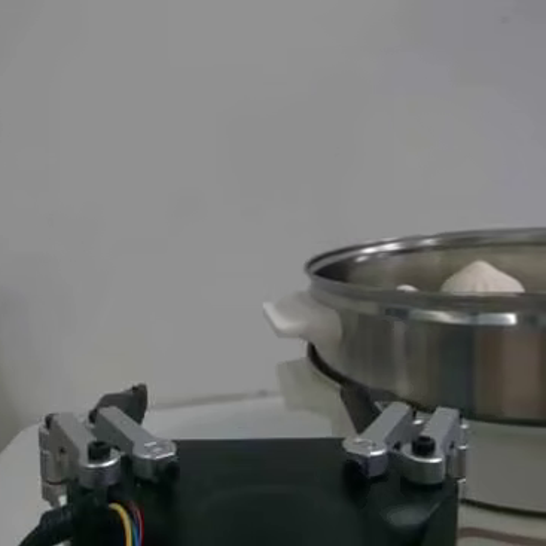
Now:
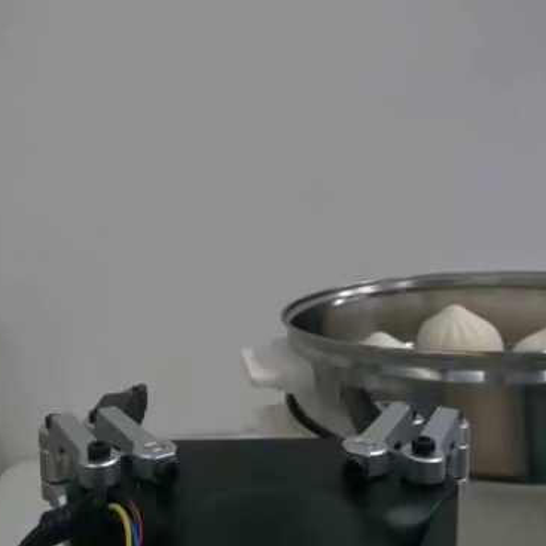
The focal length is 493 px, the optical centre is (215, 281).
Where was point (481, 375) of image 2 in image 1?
[513, 318]
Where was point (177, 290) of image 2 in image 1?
[190, 252]
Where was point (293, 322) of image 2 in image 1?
[317, 273]
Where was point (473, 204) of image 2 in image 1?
[494, 164]
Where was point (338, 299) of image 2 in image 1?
[361, 256]
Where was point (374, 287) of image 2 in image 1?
[398, 245]
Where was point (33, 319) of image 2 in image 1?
[44, 280]
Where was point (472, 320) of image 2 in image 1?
[497, 276]
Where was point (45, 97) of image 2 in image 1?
[54, 52]
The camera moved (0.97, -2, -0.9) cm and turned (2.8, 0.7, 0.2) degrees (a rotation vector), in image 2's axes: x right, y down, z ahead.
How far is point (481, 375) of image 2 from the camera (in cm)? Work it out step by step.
Same point in image 1: (513, 318)
Lens distortion: small
With the camera's turn undone = (513, 318) rotated by (-2.8, -0.7, -0.2) degrees = (506, 341)
Parallax in y = 341 - 375 = -34 px
Pixels from centre = 341 - 281 = 60 px
Depth = (focal length * move down - pixels from centre * move ahead) / parallax = (493 * (-2) - 60 * (-0.9)) / (-34) = (-986 - (-54)) / (-34) = -932 / (-34) = 27.4 cm
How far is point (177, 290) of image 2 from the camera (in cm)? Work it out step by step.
Same point in image 1: (190, 252)
Lens distortion: small
With the camera's turn undone = (190, 252) rotated by (-2.8, -0.7, -0.2) degrees = (184, 276)
Parallax in y = 276 - 290 = -14 px
Pixels from centre = 276 - 281 = -5 px
Depth = (focal length * move down - pixels from centre * move ahead) / parallax = (493 * (-2) - (-5) * (-0.9)) / (-14) = (-986 - 4.5) / (-14) = -990.5 / (-14) = 70.8 cm
